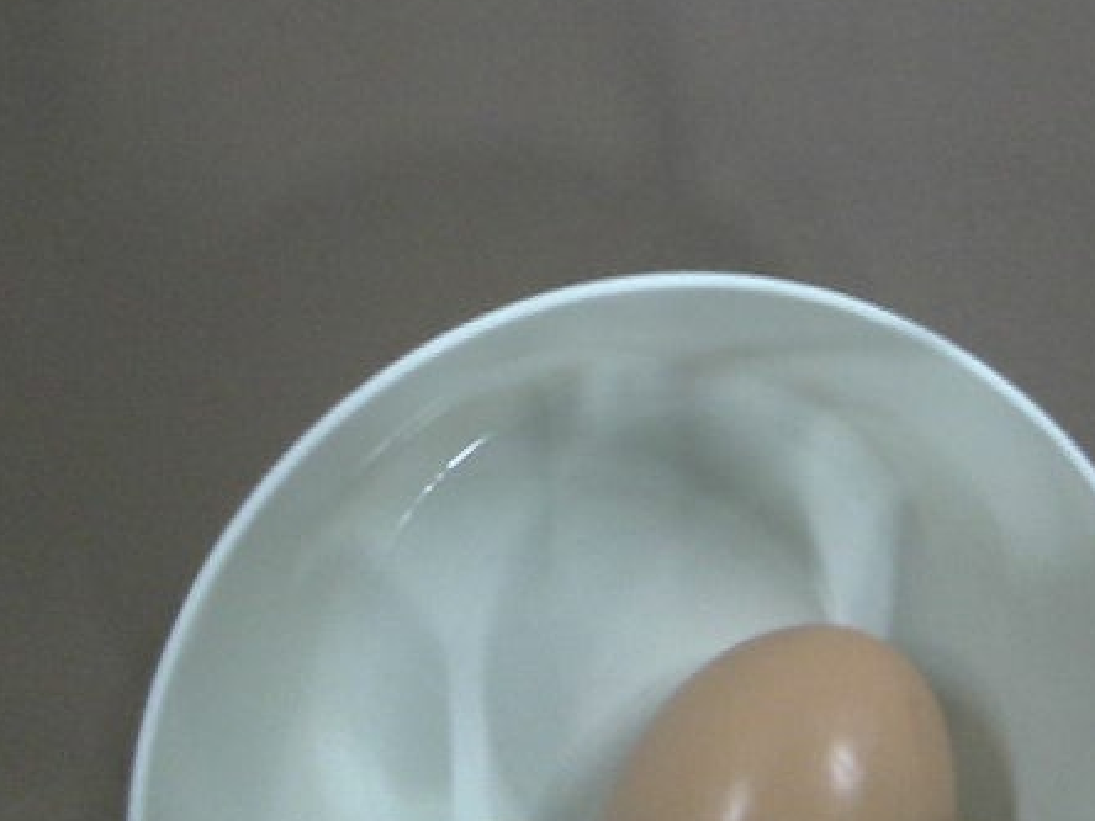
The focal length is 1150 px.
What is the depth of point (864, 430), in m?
0.16
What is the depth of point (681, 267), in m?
0.17
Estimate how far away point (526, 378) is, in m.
0.16
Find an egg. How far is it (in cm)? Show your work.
Pixel: (807, 740)
Edges: (639, 737), (948, 737)
Apparent span = 948 - 639 = 309 px
Physical span: about 4.1 cm
Depth = focal length * physical span / apparent span = 1150 * 4.1 / 309 = 15.3 cm
